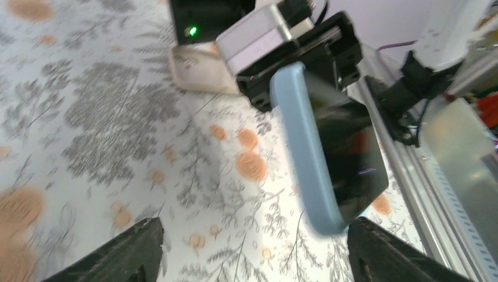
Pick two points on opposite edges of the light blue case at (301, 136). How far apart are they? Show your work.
Physical span: about 6.7 cm
Endpoints: (283, 67), (327, 234)
Span in the image = sqrt((327 - 283)^2 + (234 - 67)^2) = 173 px
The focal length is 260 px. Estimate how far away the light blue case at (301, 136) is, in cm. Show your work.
Depth = focal length * physical span / span in the image = 260 * 6.7 / 173 = 10.1 cm
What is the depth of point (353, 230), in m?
0.091
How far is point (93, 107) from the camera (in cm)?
24.7
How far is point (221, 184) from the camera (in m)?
0.260
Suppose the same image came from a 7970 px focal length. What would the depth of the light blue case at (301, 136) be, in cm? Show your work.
Depth = focal length * physical span / span in the image = 7970 * 6.7 / 173 = 308.7 cm
